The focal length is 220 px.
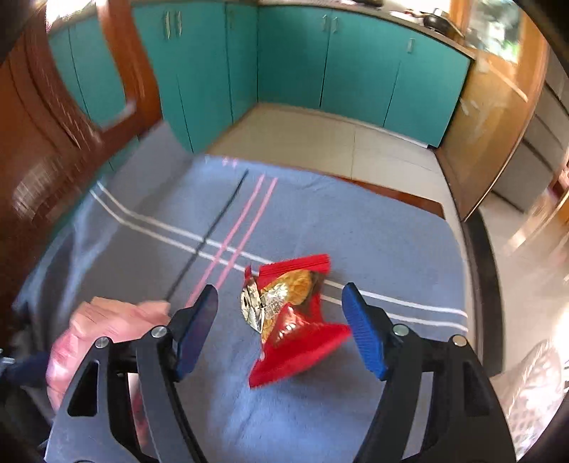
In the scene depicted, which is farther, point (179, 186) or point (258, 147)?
point (258, 147)

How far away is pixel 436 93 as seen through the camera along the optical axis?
861 mm

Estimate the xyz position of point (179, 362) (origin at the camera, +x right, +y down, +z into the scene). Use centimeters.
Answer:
(-3.7, 4.7, 6.2)

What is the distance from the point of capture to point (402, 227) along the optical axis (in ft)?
0.622

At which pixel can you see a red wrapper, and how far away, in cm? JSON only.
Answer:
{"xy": [292, 317], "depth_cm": 10.9}

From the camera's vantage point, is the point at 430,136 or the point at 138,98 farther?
the point at 430,136

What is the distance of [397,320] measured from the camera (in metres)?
0.142

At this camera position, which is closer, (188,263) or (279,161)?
(188,263)

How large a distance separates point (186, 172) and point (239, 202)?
0.094 metres

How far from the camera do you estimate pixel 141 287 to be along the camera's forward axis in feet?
0.517

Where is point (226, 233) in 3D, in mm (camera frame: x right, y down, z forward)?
(-49, 2, 190)

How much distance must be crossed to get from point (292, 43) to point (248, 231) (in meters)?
1.320

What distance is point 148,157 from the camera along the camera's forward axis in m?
0.222

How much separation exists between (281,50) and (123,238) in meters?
1.351

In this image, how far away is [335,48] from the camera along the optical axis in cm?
88.4

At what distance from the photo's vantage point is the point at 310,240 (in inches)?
7.23

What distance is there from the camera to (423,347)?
61 millimetres

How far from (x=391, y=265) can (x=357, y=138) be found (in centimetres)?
118.6
